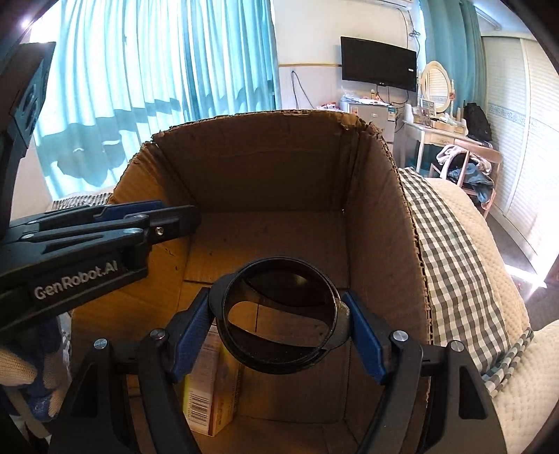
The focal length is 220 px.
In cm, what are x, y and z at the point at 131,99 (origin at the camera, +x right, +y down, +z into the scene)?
(-99.6, -91.2, 98.8)

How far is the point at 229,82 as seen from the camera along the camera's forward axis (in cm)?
165.8

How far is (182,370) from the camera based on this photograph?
2.57 inches

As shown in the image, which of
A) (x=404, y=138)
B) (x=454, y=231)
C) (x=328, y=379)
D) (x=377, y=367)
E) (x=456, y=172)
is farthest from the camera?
(x=404, y=138)

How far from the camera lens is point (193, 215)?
0.129 meters

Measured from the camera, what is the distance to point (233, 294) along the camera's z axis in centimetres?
11.0

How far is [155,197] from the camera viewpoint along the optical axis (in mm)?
201

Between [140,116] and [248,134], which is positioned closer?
[248,134]

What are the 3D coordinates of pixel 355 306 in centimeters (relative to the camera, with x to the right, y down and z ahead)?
(3.8, 3.5, 9.8)

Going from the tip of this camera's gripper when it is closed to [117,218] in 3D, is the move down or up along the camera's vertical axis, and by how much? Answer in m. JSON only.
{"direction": "up", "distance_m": 0.047}

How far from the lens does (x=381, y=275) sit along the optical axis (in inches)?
5.72

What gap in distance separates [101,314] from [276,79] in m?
2.059

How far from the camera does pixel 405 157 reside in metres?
1.738

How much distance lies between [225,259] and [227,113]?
6.764 ft

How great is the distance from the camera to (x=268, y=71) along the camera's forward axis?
1.565 metres

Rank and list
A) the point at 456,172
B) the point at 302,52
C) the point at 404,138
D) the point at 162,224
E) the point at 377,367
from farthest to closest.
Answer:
the point at 404,138
the point at 302,52
the point at 456,172
the point at 162,224
the point at 377,367

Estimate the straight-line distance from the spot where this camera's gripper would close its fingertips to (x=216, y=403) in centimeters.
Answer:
11.3

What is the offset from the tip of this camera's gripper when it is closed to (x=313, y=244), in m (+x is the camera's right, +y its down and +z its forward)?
(0.041, -0.025, 0.127)

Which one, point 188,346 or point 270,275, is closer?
point 188,346

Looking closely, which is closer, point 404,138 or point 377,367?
point 377,367

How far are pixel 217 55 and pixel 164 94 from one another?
64.2 cm

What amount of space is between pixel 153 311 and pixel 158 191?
13.1 cm

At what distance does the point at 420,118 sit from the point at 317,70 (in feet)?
3.290

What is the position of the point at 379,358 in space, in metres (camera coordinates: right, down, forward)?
(0.038, 0.046, 0.065)

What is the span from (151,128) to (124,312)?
169.2 centimetres

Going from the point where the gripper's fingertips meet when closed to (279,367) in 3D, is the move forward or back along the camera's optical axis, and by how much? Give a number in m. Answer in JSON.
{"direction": "back", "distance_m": 0.041}

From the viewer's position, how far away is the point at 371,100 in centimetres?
137.2
